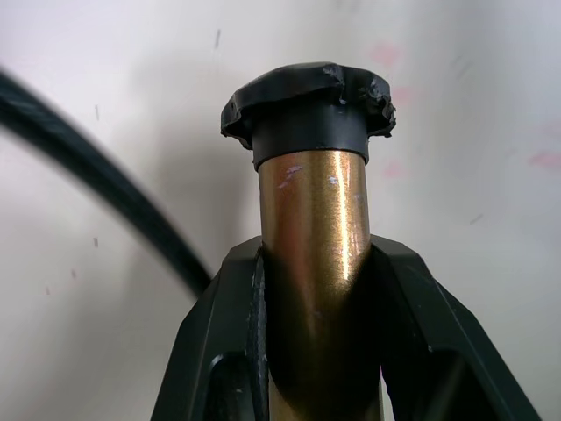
Prompt: If I'm looking through this camera, how far away is the spot at (348,212)?
Response: roughly 7.6 cm

Prompt: Tell me the distance between the camera and the spot at (197,333).
Response: roughly 6.2 cm

Prompt: How far away does the spot at (401,276) sit from the point where this was shot?
Response: roughly 6.8 cm

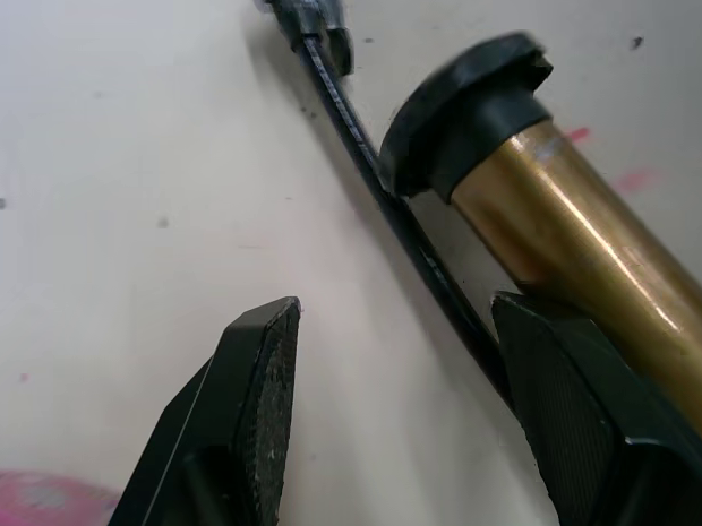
Prompt: If I'm looking through this camera, how far away is the spot at (371,446)?
Response: roughly 11.7 cm

Prompt: Tell me the distance between the camera and the spot at (462,445).
Response: roughly 10.9 cm

Prompt: How far away does the spot at (304,205) sit from the point where this was shot?
Response: roughly 13.4 cm

